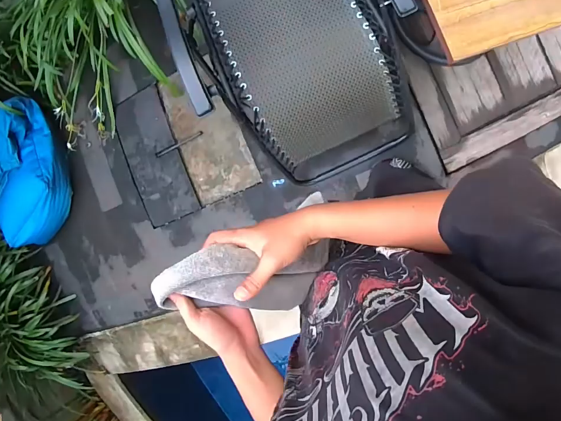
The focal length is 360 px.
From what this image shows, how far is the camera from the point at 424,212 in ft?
1.20

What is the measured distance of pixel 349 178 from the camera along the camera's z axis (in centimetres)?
141.8

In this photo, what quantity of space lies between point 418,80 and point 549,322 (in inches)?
53.26

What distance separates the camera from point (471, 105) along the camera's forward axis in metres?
1.29

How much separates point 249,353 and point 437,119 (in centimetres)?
122.4

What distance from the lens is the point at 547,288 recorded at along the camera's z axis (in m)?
0.15

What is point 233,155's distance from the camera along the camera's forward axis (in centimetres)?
154.9

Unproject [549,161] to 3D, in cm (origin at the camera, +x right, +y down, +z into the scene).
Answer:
(116.2, -16.5, 125.0)

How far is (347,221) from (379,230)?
0.04 metres

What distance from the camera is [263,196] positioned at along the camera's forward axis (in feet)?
4.89

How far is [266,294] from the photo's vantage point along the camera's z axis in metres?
0.47

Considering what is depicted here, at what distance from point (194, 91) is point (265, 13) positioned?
368 millimetres

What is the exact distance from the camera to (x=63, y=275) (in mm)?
1810

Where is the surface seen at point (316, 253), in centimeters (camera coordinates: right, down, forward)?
(5.1, 6.4, 52.7)

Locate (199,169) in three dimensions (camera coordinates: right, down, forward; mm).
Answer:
(-358, -172, 1567)

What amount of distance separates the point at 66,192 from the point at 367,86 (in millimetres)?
1545

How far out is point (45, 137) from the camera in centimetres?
156.7

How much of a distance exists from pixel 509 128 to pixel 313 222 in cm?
124.7
